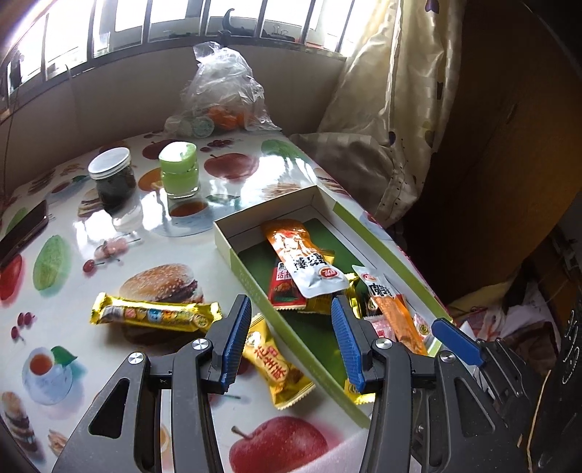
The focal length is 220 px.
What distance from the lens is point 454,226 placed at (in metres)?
0.742

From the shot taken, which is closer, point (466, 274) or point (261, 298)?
point (261, 298)

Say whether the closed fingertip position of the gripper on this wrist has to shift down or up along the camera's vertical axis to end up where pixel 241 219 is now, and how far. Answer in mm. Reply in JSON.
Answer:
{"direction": "up", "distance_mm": 61}

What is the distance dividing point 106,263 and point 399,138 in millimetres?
659

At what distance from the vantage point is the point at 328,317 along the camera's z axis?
20.9 cm

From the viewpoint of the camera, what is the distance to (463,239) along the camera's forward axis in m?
0.699

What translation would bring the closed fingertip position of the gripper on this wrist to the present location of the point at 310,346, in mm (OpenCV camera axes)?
(19, 58, 58)

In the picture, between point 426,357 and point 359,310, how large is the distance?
132mm

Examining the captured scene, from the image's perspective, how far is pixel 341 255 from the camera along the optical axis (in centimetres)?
26.2

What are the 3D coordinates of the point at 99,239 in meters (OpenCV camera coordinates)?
(-0.242, -0.006, 0.208)

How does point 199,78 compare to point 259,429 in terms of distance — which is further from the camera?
point 199,78

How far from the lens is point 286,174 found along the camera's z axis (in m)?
0.351

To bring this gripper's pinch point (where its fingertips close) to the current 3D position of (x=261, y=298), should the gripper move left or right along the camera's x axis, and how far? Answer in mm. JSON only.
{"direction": "left", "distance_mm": 23}

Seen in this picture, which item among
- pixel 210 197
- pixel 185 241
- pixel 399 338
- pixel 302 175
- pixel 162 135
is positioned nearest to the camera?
pixel 399 338

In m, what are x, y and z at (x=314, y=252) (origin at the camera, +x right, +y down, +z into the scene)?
(0.025, 0.008, 0.224)

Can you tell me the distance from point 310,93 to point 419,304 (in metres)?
0.638

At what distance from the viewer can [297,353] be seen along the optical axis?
0.174 meters

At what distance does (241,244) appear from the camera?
24.5 cm

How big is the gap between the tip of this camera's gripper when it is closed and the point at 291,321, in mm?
80

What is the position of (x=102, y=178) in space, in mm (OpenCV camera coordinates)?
(-250, -89, 212)

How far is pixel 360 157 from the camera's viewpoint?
1.871 ft

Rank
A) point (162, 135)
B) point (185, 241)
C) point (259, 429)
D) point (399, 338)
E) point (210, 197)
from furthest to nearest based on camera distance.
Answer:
1. point (162, 135)
2. point (210, 197)
3. point (185, 241)
4. point (399, 338)
5. point (259, 429)

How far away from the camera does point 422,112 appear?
453 millimetres

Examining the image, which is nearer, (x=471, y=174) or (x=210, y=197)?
(x=210, y=197)

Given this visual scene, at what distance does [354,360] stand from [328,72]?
2.436ft

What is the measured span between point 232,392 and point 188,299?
9.7 cm

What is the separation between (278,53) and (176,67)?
26.9 centimetres
